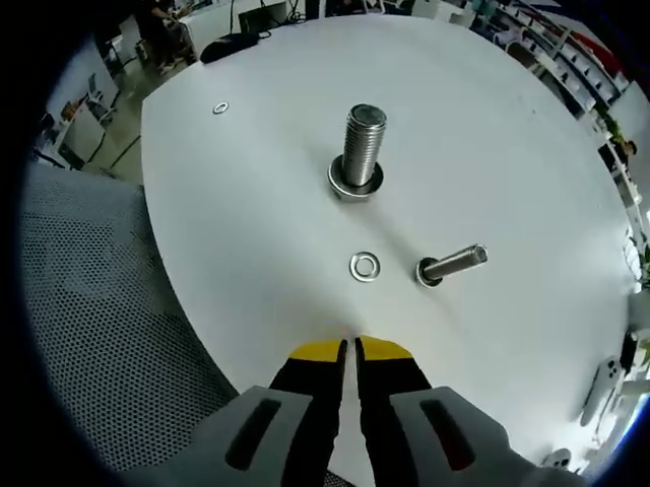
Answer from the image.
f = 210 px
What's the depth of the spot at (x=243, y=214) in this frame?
About 14.3 centimetres.
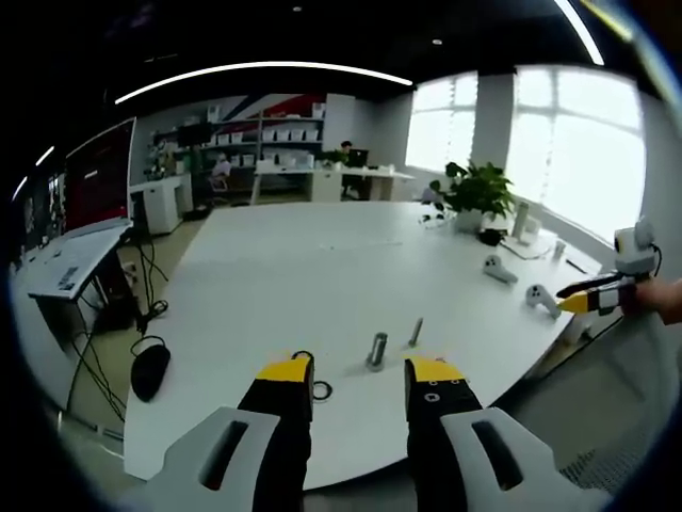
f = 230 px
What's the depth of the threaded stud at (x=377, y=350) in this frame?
About 30.5 centimetres.
